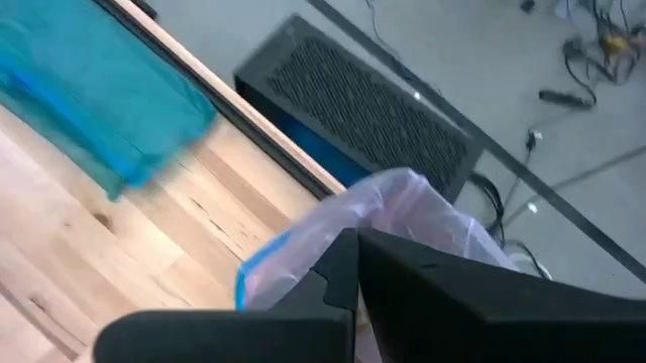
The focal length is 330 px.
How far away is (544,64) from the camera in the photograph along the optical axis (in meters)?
1.777

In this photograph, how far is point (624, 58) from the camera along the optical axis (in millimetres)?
1903

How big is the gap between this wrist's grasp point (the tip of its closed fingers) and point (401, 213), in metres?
0.183

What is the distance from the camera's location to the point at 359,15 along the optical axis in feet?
5.320

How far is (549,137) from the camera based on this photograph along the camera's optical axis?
164.9cm

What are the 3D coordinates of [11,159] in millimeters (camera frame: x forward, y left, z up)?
(446, 430, 33)

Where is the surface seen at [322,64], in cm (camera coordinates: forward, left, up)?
(81.0, 0.4, 29.8)

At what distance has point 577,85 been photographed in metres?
1.782

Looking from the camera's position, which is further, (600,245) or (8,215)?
(600,245)

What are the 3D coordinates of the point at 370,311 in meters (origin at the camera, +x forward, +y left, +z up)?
(0.077, -0.011, -0.030)

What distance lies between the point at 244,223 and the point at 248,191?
0.049 metres

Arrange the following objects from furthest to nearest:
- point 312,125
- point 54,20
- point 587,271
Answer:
point 587,271
point 312,125
point 54,20

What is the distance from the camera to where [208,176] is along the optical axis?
1.607ft

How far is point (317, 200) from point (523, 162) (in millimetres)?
1447

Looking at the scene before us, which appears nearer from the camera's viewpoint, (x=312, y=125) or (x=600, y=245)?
(x=312, y=125)

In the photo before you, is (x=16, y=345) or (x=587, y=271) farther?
(x=587, y=271)

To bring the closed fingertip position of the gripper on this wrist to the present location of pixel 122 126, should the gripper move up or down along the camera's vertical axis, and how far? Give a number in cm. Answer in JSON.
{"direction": "up", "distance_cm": 9.8}

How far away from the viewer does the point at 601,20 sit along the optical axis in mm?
1930

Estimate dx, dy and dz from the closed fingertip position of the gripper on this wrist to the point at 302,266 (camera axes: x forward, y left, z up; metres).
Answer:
(0.142, 0.027, -0.045)

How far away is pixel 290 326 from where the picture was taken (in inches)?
1.41

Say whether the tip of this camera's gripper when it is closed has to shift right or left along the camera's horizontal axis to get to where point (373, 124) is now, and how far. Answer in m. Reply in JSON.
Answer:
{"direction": "right", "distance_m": 0.110}

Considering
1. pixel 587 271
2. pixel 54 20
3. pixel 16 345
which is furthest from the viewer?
pixel 587 271

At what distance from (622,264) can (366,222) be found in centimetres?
190.1

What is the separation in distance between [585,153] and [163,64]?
6.508 feet

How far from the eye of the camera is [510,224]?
146.5cm

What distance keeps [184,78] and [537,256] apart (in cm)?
158.7

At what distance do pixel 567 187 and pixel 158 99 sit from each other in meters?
1.824
